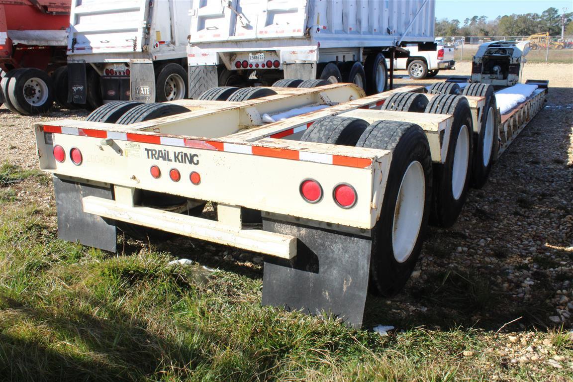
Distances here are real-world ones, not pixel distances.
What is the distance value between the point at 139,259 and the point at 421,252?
2.06 m

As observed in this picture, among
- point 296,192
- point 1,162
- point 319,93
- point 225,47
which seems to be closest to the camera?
point 296,192

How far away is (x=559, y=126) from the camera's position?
9.48 m

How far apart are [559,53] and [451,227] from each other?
41.5 metres

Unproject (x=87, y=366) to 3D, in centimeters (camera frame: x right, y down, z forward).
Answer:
(-91, 80, 232)

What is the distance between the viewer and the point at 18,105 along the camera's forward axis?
10852 millimetres

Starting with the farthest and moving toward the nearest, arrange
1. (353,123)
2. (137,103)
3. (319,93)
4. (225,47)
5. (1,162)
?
(225,47)
(1,162)
(319,93)
(137,103)
(353,123)

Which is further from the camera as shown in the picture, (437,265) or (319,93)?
(319,93)

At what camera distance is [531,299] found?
317 centimetres

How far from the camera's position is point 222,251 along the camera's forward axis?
389cm

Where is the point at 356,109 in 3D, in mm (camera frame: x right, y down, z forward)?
(565, -658, 4129)

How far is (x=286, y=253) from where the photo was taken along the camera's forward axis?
8.64ft

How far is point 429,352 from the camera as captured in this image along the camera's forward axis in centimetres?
258

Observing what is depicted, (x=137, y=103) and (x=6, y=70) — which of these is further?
(x=6, y=70)

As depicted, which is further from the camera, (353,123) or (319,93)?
(319,93)

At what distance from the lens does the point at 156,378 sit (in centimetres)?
229

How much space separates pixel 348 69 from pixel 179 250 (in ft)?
27.5

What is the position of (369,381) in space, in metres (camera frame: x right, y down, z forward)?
(0.37, 0.84, 2.25)

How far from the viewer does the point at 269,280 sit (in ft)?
9.52

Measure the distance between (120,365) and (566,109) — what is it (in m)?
12.1

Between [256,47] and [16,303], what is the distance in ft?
25.5

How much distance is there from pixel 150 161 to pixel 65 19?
11491 mm

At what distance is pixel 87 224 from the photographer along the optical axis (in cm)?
360
